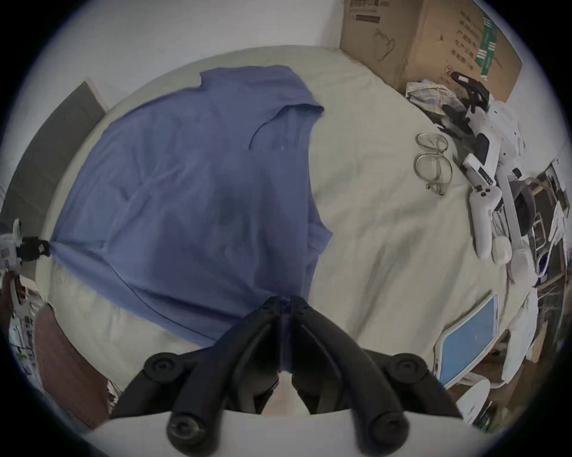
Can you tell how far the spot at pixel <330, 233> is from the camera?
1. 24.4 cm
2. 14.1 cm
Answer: 2.
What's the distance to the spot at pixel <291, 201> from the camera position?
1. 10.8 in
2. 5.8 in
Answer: 2.
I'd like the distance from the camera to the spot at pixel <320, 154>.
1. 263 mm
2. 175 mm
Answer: 2.
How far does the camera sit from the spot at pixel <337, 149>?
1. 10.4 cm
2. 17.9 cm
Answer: 2.
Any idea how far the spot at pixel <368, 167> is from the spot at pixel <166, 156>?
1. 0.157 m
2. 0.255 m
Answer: 2.
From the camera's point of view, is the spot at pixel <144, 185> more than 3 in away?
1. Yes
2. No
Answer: 1.
